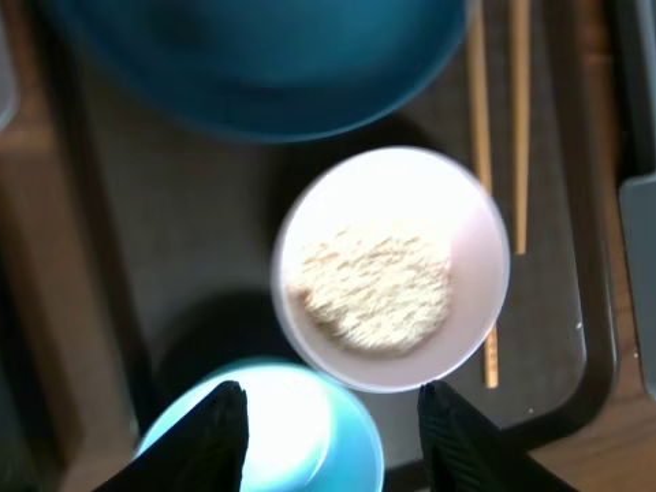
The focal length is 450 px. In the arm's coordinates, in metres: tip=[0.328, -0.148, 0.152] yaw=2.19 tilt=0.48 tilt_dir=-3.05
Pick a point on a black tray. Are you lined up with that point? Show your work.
Black tray: pixel (182, 237)
Spot straight below the gripper: (256, 293)
Error right in the picture ≈ -0.039 m
Error up in the picture ≈ 0.031 m
Picture right, in the arm's axes = (cos(yaw), sin(yaw)) = (cos(2.19), sin(2.19)) = (-0.580, 0.814)
Picture up, in the arm's axes = (-sin(yaw), cos(yaw)) = (-0.814, -0.580)
Move = error right × picture right + error up × picture up = -0.039 × (-0.580, 0.814) + 0.031 × (-0.814, -0.580) = (-0.003, -0.050) m
Goal = tip + move = (0.328, -0.148) + (-0.003, -0.050) = (0.325, -0.198) m
Distance to move = √((-0.003)² + (-0.050)²) = 0.050 m
Lined up (within 0.02 m)? 0.050 ≥ 0.02, so no
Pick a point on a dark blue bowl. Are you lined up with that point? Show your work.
Dark blue bowl: pixel (269, 70)
Spot straight below the gripper: (256, 293)
Error right in the picture ≈ 0.007 m
Error up in the picture ≈ 0.122 m
Picture right, in the arm's axes = (cos(yaw), sin(yaw)) = (cos(2.19), sin(2.19)) = (-0.580, 0.814)
Picture up, in the arm's axes = (-sin(yaw), cos(yaw)) = (-0.814, -0.580)
Move = error right × picture right + error up × picture up = 0.007 × (-0.580, 0.814) + 0.122 × (-0.814, -0.580) = (-0.103, -0.065) m
Goal = tip + move = (0.328, -0.148) + (-0.103, -0.065) = (0.225, -0.213) m
Distance to move = √((-0.103)² + (-0.065)²) = 0.122 m
Lined up (within 0.02 m)? 0.122 ≥ 0.02, so no
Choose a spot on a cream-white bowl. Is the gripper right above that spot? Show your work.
Cream-white bowl: pixel (398, 183)
Spot straight below the gripper: (256, 293)
Error right in the picture ≈ 0.073 m
Error up in the picture ≈ 0.061 m
Picture right, in the arm's axes = (cos(yaw), sin(yaw)) = (cos(2.19), sin(2.19)) = (-0.580, 0.814)
Picture up, in the arm's axes = (-sin(yaw), cos(yaw)) = (-0.814, -0.580)
Move = error right × picture right + error up × picture up = 0.073 × (-0.580, 0.814) + 0.061 × (-0.814, -0.580) = (-0.092, 0.024) m
Goal = tip + move = (0.328, -0.148) + (-0.092, 0.024) = (0.236, -0.124) m
Distance to move = √((-0.092)² + 0.024²) = 0.095 m
Lined up (within 0.02 m)? 0.095 ≥ 0.02, so no
